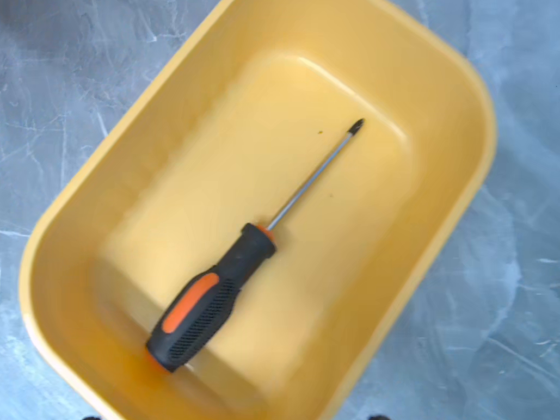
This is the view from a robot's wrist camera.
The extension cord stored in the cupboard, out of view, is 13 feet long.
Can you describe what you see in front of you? I see a yellow container with rounded corners resting on a grey, marbled surface. Inside it lies a single screwdriver with a black and orange handle and a metal shaft ending in a dark tip.
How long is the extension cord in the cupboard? 13 feet.
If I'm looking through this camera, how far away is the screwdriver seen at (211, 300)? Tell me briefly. Close to 198 mm.
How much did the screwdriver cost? I can't tell the screwdriver's price from the photo.
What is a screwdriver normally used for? Turning screws.
